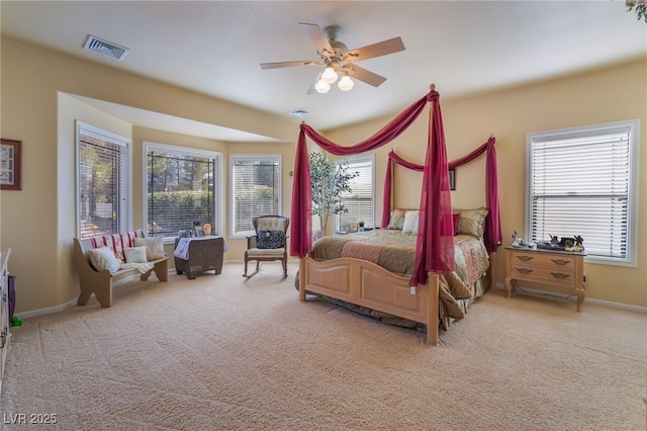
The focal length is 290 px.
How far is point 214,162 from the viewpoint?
19.0ft

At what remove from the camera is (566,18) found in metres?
2.50

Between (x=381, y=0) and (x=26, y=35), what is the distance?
345 cm

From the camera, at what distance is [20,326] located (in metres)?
2.80

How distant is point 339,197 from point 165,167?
331cm

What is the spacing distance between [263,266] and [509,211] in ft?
14.0

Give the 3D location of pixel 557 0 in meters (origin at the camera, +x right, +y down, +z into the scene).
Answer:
(1.87, -1.72, 2.29)

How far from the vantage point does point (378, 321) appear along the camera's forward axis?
120 inches

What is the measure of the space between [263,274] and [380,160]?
309 cm

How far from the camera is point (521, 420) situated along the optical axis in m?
1.66

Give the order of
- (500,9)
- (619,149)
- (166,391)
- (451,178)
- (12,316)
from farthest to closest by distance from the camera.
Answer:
(451,178)
(619,149)
(12,316)
(500,9)
(166,391)

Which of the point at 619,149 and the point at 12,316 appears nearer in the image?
the point at 12,316

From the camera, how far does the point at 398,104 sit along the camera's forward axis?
4.70 meters

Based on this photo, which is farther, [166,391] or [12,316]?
[12,316]

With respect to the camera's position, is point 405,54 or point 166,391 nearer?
point 166,391

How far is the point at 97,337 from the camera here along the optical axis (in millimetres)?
2643

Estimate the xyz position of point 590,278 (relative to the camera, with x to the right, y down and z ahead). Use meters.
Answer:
(3.35, 0.79, 3.58)

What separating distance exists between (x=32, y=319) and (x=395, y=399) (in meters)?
3.70

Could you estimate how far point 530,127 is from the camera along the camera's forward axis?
3.95m

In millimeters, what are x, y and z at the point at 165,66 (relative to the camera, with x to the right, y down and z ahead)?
(-1909, -1799, 3447)

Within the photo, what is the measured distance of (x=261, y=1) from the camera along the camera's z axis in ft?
7.54

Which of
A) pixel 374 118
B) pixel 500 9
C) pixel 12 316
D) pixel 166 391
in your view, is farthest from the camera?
pixel 374 118

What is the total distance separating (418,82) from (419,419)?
3.75 metres
